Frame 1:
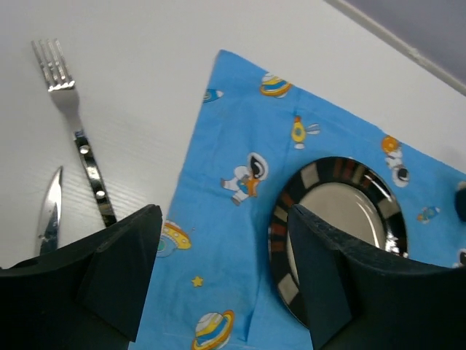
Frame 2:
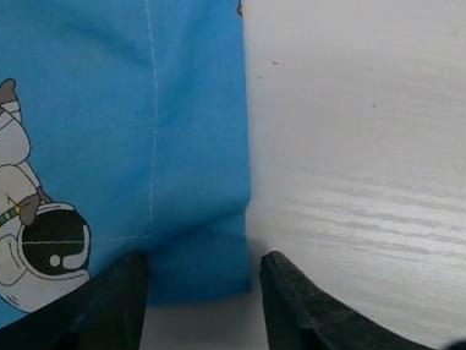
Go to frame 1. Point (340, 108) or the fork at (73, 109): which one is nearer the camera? The fork at (73, 109)
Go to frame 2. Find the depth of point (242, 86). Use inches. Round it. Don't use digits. Six inches
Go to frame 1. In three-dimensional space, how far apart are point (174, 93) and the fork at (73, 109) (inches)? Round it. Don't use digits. Four inches
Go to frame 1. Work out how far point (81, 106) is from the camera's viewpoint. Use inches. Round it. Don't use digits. Eleven inches
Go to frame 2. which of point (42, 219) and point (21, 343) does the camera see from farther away Point (42, 219)
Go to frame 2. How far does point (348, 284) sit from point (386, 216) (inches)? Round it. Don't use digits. One inch
